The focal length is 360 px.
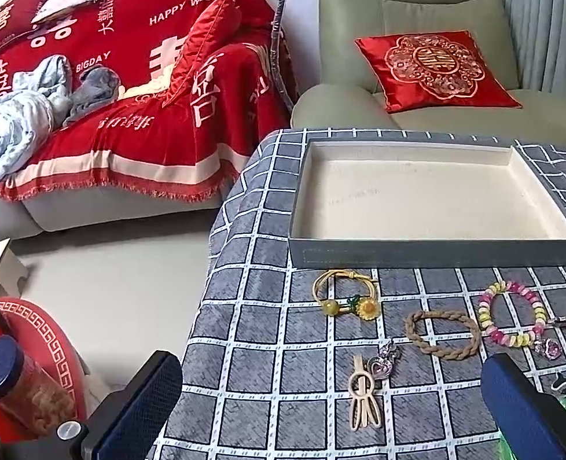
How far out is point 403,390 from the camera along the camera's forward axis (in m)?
0.220

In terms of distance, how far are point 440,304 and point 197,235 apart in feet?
3.670

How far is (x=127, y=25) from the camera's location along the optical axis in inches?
51.42

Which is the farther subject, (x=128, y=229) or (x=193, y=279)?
(x=128, y=229)

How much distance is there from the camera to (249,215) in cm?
39.5

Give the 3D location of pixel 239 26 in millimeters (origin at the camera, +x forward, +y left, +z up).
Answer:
(1114, 174, 716)

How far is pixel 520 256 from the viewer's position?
0.280 m

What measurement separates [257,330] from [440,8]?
135.4 cm

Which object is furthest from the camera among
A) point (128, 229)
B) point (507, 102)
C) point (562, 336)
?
point (128, 229)

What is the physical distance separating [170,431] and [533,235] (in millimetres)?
391

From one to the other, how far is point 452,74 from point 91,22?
153.5 cm

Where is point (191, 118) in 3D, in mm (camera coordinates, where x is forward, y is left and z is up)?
(910, 250, 300)

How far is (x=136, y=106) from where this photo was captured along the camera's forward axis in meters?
1.122

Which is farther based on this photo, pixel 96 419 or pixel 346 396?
pixel 346 396

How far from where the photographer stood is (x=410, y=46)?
0.968 m

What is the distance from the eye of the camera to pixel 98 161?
995 mm

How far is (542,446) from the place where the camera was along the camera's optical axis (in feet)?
0.178

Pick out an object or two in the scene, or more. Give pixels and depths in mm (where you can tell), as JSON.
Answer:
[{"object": "yellow sunflower hair tie", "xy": [347, 299]}, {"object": "red-covered sofa", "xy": [137, 131], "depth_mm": 998}, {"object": "beige hair clip", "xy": [363, 398], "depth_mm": 217}, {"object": "cream floor", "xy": [142, 275], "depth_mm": 1174}, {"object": "jar", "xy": [19, 387]}, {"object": "braided brown bracelet", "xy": [443, 332]}]
